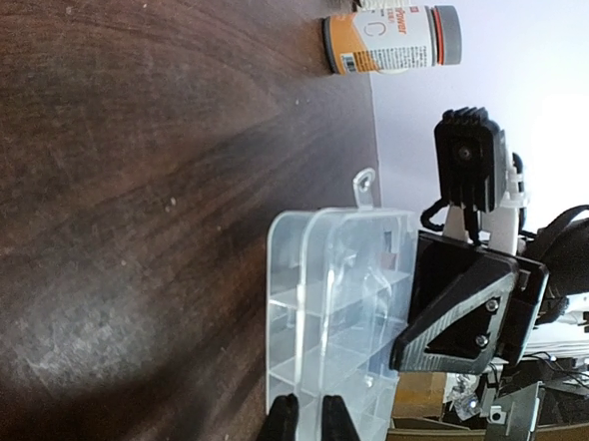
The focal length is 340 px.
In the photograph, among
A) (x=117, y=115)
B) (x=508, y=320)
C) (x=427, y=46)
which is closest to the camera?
(x=117, y=115)

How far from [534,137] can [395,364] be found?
0.652 meters

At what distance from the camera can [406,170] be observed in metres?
0.652

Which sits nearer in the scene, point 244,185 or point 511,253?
point 244,185

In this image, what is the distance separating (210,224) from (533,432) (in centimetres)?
82.5

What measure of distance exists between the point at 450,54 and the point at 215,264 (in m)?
0.235

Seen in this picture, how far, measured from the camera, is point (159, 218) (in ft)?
0.253

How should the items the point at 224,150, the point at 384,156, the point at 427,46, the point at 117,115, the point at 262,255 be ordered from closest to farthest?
the point at 117,115 → the point at 224,150 → the point at 262,255 → the point at 427,46 → the point at 384,156

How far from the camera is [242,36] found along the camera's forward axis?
0.385ft

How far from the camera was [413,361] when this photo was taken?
12.8 centimetres

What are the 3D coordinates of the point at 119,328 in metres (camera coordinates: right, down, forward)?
(-0.037, 0.022, 0.062)

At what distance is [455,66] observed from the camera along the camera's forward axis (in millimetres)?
563

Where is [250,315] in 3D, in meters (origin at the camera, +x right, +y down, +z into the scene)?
(-0.016, 0.035, 0.119)

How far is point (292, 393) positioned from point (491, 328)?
0.123 metres

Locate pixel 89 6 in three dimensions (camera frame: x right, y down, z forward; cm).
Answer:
(-4.3, -4.6, 5.2)

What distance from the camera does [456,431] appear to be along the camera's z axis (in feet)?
7.961

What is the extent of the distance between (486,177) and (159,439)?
6.87 inches

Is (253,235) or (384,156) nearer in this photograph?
(253,235)

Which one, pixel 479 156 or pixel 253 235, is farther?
pixel 479 156

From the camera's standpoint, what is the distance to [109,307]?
0.198ft

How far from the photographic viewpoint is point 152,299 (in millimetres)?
73

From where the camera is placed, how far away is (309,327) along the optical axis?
3.39 inches

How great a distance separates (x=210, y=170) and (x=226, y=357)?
0.196ft
